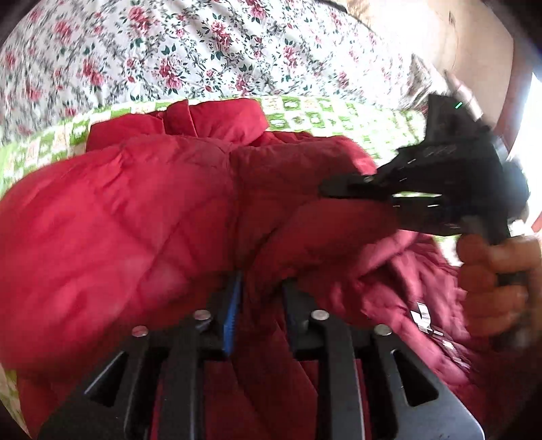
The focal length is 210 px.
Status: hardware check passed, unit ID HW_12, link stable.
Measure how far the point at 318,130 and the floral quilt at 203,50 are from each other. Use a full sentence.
The distance separating the point at 318,130 and the floral quilt at 203,50 is roughly 25.8 centimeters.
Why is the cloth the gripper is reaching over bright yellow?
It isn't yellow; the cloth is dark red.
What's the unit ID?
HW_12
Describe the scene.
A dark red piece of cloth lies bunched up on patterned bedding, with black gripper fingers in front of it. A hand at the right holds a black device over the cloth. Behind it is white fabric with a red floral print.
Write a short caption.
A black gripper reaches toward a bundle of dark red cloth amid floral-patterned fabrics.
